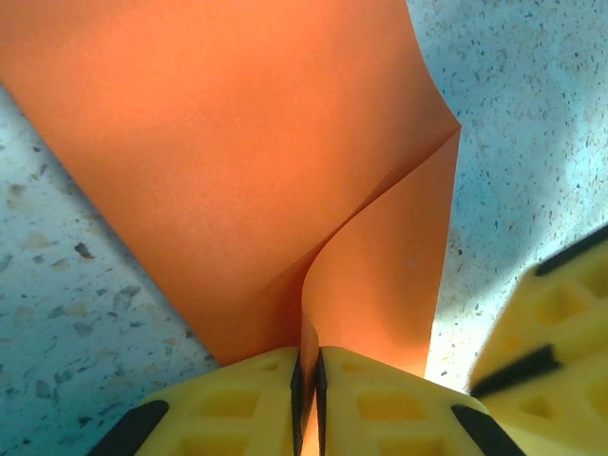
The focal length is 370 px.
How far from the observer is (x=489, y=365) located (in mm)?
87

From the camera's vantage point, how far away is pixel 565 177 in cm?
15.9

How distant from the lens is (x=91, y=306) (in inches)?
2.79

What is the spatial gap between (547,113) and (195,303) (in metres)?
0.155

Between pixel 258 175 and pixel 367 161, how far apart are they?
3.3 centimetres

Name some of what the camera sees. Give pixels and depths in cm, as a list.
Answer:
- paper (237, 171): 8.3 cm

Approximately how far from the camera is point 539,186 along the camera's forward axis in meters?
0.148

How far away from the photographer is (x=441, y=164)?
116 millimetres

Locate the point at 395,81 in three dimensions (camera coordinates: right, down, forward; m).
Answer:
(0.027, -0.042, 0.106)

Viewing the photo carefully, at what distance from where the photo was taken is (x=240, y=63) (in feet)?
0.272

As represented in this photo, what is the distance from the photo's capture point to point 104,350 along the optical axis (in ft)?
0.237

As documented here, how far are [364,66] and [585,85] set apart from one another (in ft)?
0.422

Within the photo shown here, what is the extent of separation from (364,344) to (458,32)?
104 mm

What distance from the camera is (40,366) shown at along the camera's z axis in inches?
2.64

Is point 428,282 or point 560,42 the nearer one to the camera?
point 428,282

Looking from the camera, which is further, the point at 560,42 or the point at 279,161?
the point at 560,42

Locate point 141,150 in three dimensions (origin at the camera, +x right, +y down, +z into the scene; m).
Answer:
(-0.032, -0.015, 0.073)

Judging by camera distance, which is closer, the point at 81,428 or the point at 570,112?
the point at 81,428
